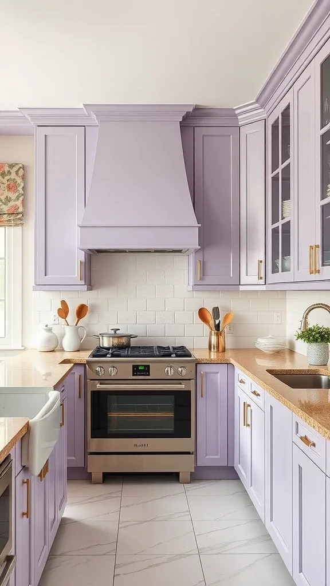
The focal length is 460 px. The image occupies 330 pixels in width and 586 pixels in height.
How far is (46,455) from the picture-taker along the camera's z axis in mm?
1779

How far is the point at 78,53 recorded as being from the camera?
258 cm

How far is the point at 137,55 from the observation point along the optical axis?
2605mm

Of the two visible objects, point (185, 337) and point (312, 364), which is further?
point (185, 337)

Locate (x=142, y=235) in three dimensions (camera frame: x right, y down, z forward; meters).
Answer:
(-0.17, -0.42, 3.33)

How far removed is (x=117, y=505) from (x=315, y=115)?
8.45 ft

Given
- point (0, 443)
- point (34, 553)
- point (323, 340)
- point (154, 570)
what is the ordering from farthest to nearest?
point (323, 340) → point (154, 570) → point (34, 553) → point (0, 443)

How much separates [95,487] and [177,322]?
143 cm

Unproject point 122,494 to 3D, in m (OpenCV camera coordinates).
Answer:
(-0.29, 1.37, 3.10)

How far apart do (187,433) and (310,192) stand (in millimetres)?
1868

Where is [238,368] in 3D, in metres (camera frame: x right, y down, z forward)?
(0.51, 0.53, 3.16)

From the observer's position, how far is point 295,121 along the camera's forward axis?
2615mm

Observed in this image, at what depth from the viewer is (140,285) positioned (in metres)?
3.87

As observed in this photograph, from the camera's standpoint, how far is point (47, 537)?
2.14 meters

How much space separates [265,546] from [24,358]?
204 centimetres

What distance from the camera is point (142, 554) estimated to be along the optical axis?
237 centimetres

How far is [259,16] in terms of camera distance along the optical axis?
2.26 metres

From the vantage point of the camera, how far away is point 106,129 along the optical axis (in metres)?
3.41

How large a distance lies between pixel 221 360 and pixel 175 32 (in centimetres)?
209

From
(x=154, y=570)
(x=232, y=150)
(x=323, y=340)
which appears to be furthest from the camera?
(x=232, y=150)

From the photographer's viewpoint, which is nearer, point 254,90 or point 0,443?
point 0,443

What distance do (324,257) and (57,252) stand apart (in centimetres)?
208

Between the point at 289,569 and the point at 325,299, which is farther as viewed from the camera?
the point at 325,299
